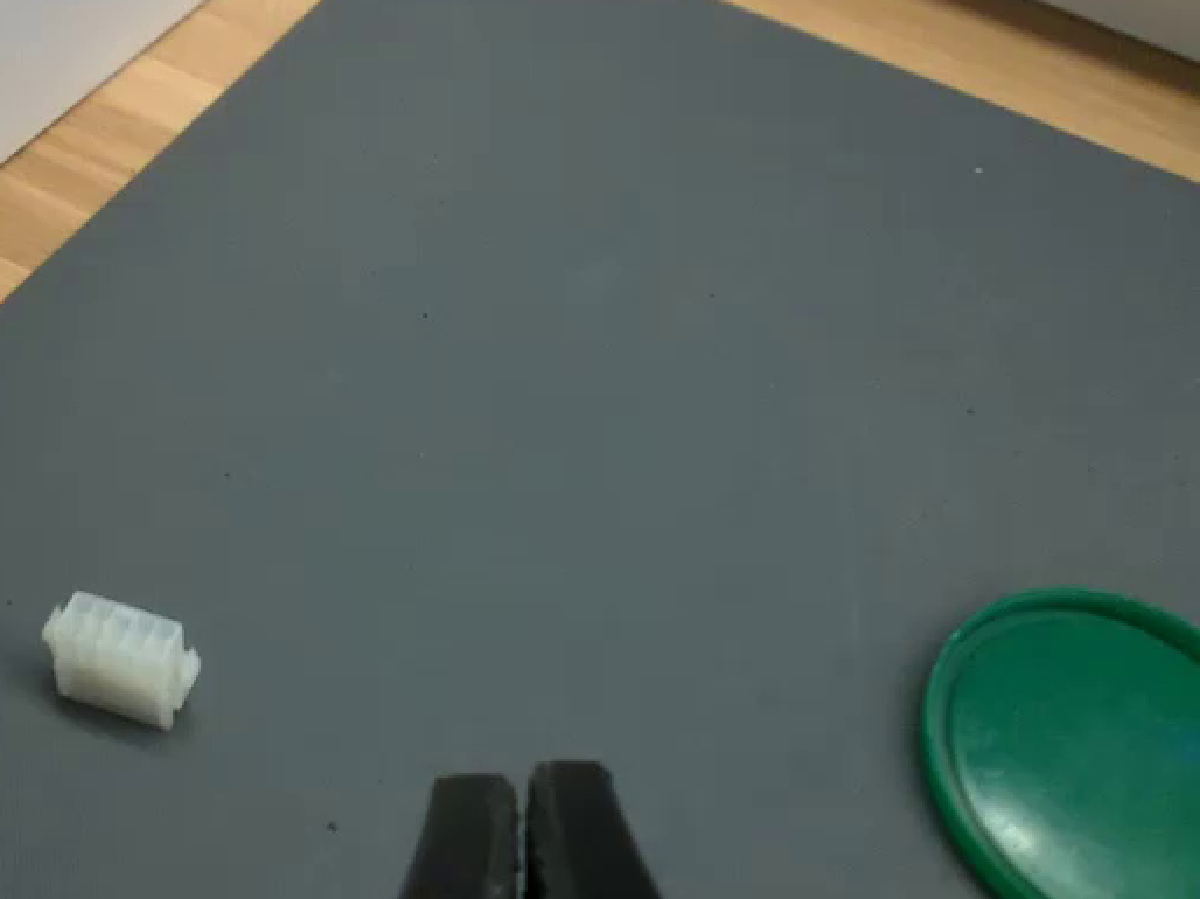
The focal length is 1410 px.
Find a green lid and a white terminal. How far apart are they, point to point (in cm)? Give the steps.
Green lid: pixel (1072, 778), depth ~ 30.3 cm
White terminal: pixel (122, 661), depth ~ 27.5 cm
Difference in the image plane ~ 19.7 cm
Depth difference = 30.3 - 27.5 = 2.8 cm
Total distance = sqrt(difference in the image plane**2 + depth difference**2) = sqrt(19.7**2 + 2.8**2) = 19.9 cm
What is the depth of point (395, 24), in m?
0.45
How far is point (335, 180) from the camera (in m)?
0.40
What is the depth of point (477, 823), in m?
0.15
